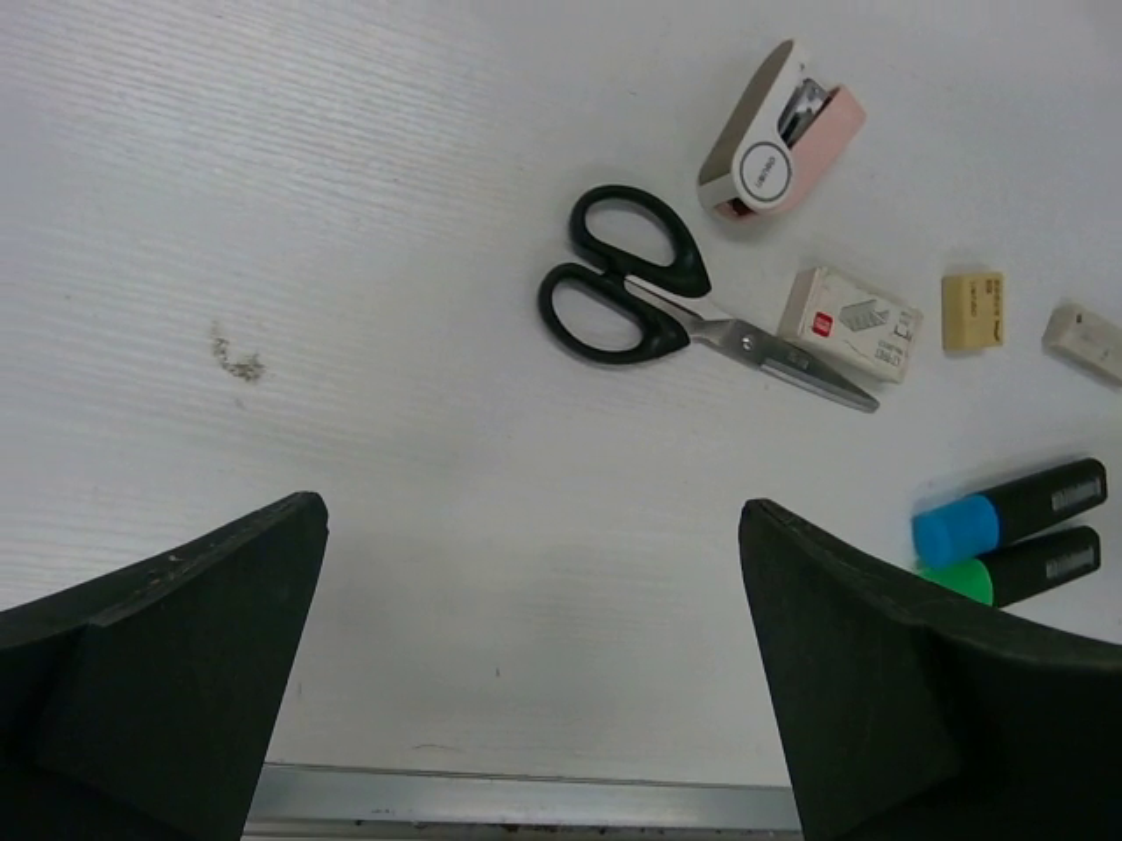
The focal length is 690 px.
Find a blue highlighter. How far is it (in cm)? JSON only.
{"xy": [987, 521], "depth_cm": 29.9}
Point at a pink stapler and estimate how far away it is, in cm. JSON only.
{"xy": [789, 130], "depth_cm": 25.1}
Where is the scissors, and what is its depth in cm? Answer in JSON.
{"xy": [663, 298], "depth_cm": 25.9}
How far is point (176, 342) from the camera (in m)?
0.22
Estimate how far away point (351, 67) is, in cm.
22.6
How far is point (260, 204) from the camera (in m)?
0.22
